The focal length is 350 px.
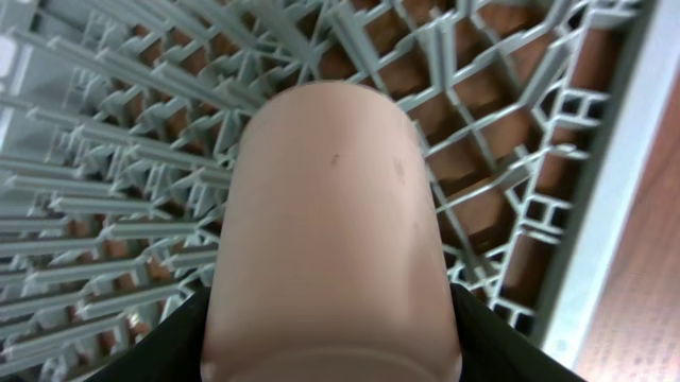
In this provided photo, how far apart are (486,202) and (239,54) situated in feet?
0.696

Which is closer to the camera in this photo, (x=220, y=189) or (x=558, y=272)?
(x=558, y=272)

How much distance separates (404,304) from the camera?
0.231ft

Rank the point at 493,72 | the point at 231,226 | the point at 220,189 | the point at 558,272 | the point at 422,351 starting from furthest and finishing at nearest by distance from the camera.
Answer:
the point at 220,189
the point at 493,72
the point at 558,272
the point at 231,226
the point at 422,351

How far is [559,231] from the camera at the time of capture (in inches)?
7.92

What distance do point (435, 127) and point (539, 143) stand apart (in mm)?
65

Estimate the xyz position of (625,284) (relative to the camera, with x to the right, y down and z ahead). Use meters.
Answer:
(0.172, 0.057, 0.203)

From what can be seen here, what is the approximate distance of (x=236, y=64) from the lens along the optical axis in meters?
0.274

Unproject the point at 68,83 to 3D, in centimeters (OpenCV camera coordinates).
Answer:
(-26.7, -10.6, 34.0)

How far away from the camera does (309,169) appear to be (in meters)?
0.082

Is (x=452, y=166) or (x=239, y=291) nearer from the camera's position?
(x=239, y=291)

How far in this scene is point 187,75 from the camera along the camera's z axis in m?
0.271

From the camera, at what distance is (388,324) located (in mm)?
67

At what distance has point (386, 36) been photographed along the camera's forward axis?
0.248 metres

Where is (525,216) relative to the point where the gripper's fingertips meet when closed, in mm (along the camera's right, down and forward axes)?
(115, -18, 114)

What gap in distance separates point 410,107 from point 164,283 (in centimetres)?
23.4

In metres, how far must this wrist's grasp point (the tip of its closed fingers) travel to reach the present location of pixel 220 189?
0.210

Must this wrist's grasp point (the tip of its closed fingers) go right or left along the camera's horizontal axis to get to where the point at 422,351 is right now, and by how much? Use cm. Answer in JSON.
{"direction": "right", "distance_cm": 1.7}

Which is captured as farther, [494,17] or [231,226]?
[494,17]

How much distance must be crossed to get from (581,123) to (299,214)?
0.671 feet

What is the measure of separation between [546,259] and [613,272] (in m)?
0.037

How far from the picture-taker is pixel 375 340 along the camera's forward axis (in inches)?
2.56

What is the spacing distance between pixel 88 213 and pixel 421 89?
1.051 feet

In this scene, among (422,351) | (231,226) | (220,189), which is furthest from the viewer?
(220,189)

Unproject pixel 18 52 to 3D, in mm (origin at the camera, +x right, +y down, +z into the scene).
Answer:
(-287, -124, 309)

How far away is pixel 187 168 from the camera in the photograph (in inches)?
11.19

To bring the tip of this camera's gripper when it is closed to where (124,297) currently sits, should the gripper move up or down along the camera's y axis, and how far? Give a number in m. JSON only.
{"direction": "down", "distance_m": 0.041}
